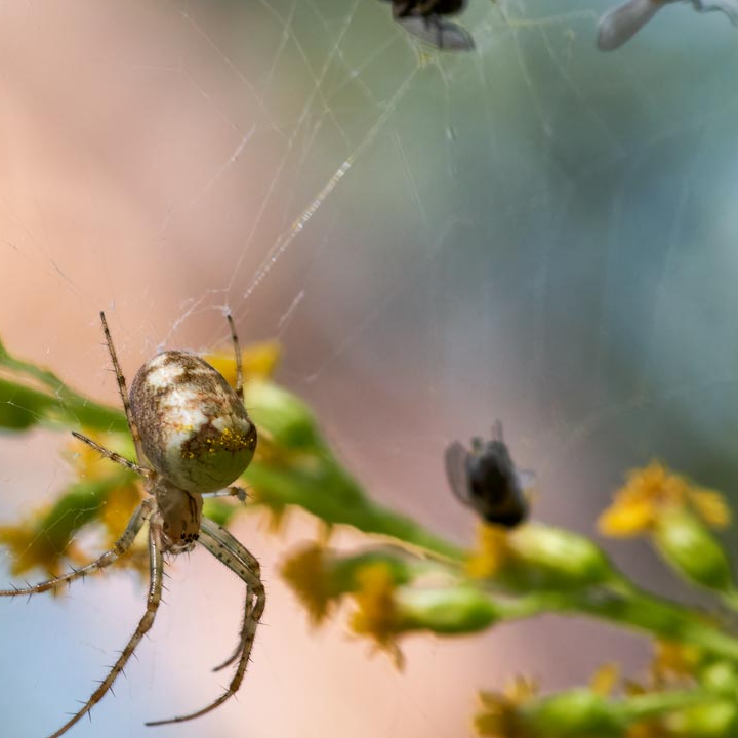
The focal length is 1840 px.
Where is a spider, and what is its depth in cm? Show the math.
Position in the image: (175, 485)
Edges: (149, 725), (231, 316)
Span in pixels = √((231 - 149)² + (725 - 316)²) = 417 px
Actual span ≈ 1.5 cm
Depth = focal length × actual span / span in pixels = 1840 × 1.5 / 417 = 6.6 cm
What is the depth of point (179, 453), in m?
0.065
